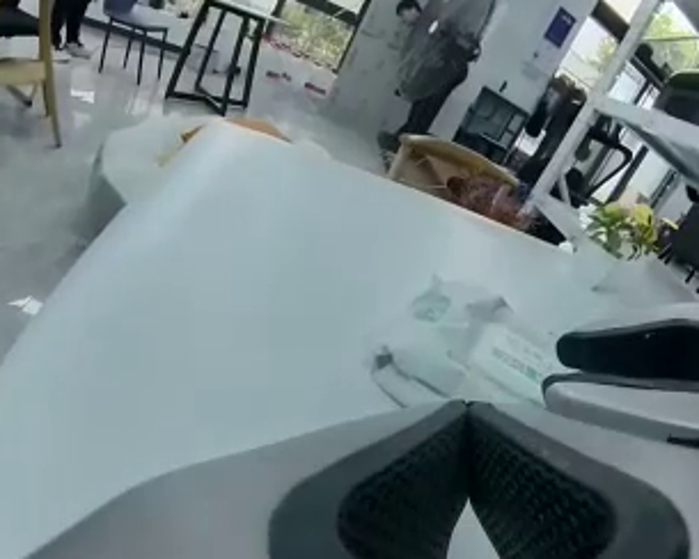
Q: camera to the pack at pixel (x=459, y=328) distance pls
Tell me briefly.
A: It's 20.4 cm away.
Q: distance camera the spot at (x=351, y=303)
Tell me briefly.
A: Estimated at 25.2 cm.
Q: What depth does the camera see the spot at (x=672, y=154) at? Tell me briefly.
A: Approximately 73.5 cm.
